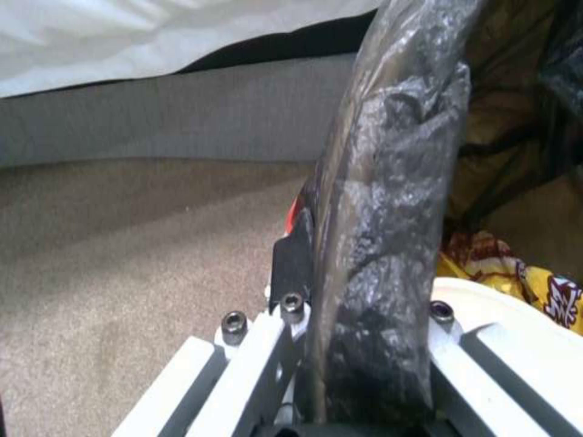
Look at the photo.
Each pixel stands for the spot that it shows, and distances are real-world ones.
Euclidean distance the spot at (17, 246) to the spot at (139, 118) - 23 centimetres
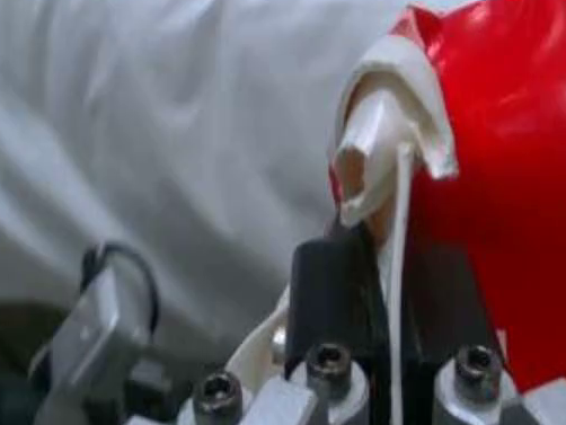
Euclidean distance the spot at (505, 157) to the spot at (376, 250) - 4 centimetres
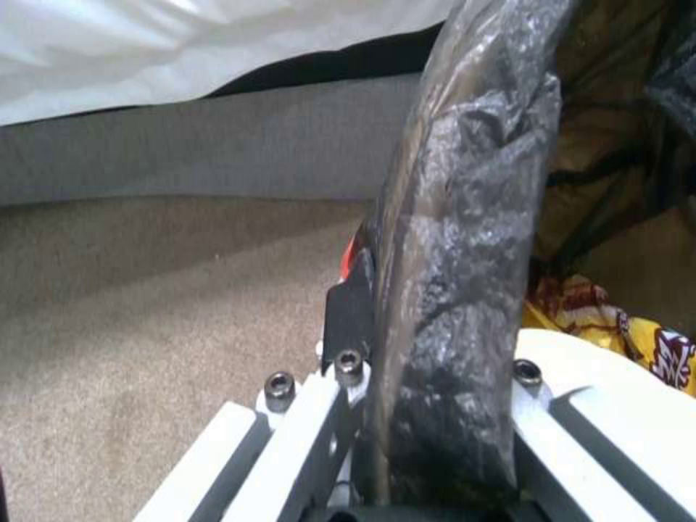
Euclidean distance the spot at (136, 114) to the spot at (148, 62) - 19 centimetres
